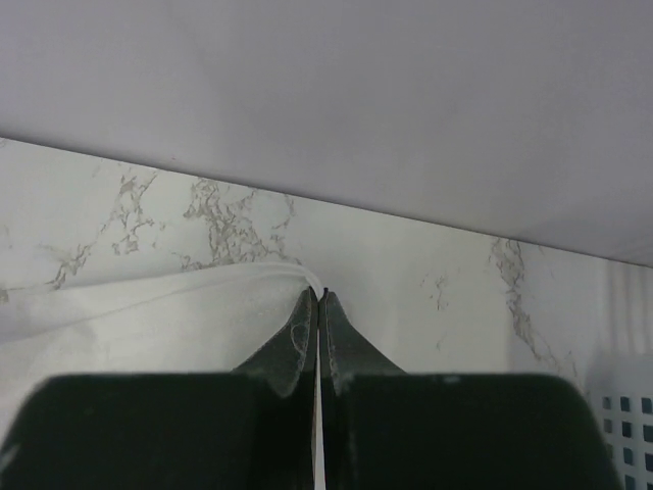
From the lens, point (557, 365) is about 8.4 inches away.
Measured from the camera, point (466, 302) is 8.5 inches away.
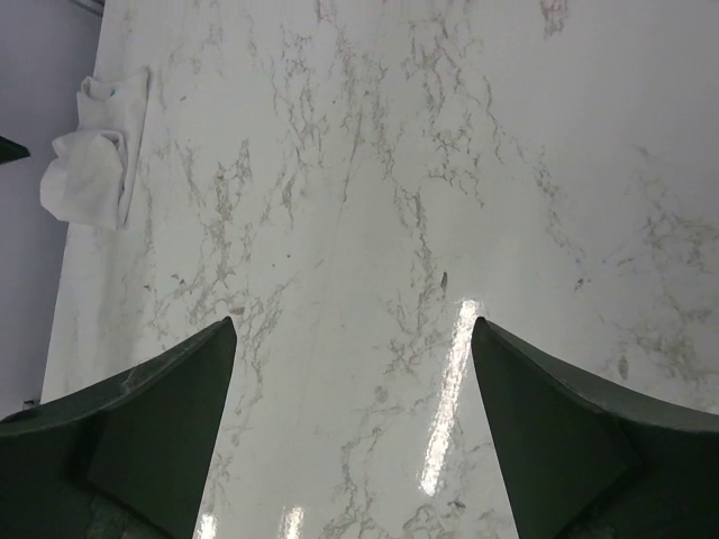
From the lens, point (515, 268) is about 11.9 inches away.
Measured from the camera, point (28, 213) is 29.4 inches away.
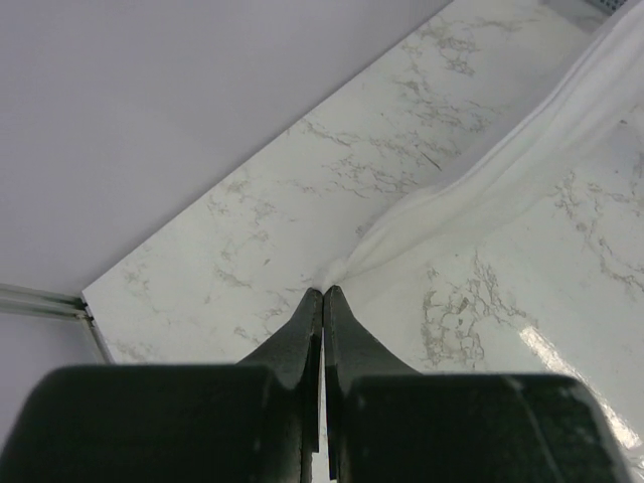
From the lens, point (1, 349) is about 20.5 inches away.
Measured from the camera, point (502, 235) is 21.7 inches away.
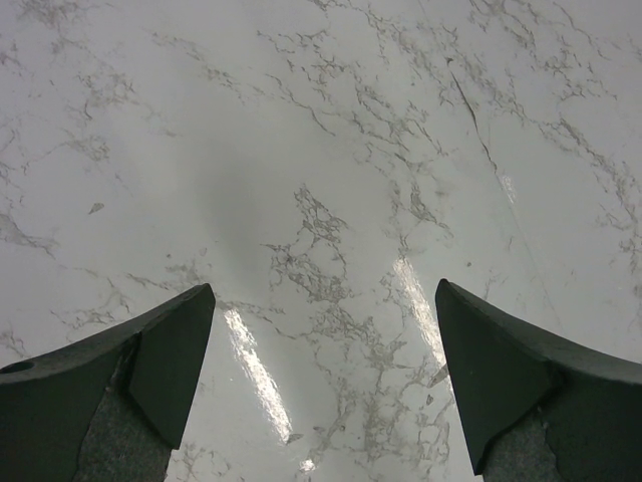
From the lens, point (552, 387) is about 2.9 inches away.
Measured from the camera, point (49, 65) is 11.1 inches away.
